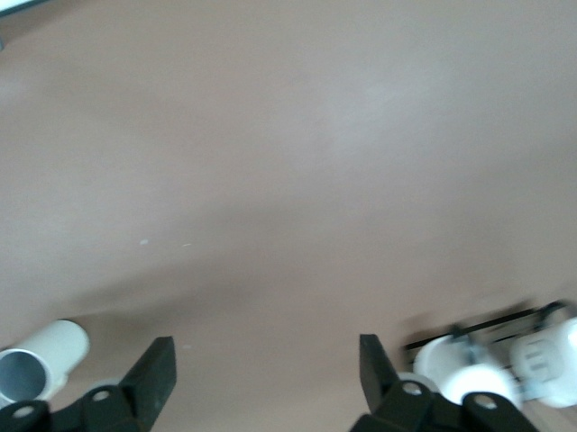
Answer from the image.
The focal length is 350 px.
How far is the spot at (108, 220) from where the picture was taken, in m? 0.538 m
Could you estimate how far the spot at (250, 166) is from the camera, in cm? 52.3 cm
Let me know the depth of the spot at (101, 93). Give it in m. 0.508 m
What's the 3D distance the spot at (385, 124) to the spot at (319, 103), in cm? 10.2 cm
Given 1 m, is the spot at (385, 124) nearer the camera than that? Yes
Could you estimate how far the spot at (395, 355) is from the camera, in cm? 56.7 cm
